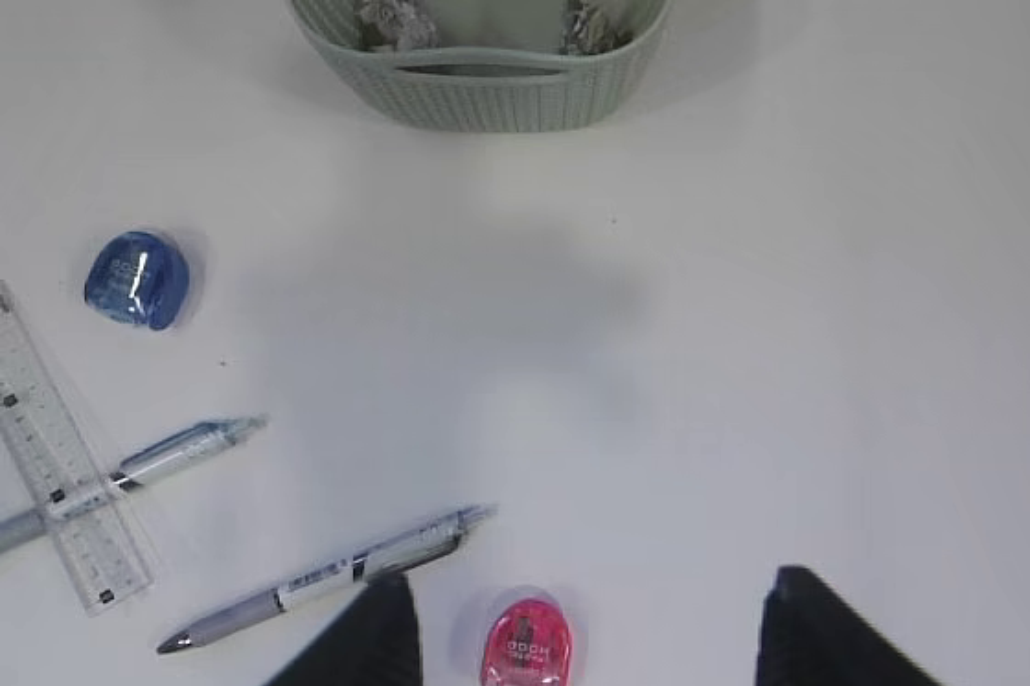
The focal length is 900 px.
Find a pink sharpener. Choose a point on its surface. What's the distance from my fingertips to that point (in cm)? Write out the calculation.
Where the fingertips would meet: at (583, 595), depth ~ 12.1 cm
Pink sharpener: at (528, 646), depth ~ 37.8 cm
Ahead = object depth - fingertip depth = 37.8 - 12.1 = 25.7 cm
Right of the fingertips ~ -2.5 cm
Down from the fingertips ~ 7.5 cm
Distance = sqrt(ahead**2 + right**2 + down**2) = sqrt(25.7**2 + (-2.5)**2 + 7.5**2) = 26.9 cm
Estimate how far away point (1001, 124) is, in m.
0.431
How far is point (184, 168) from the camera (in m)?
0.422
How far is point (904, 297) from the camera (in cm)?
41.9
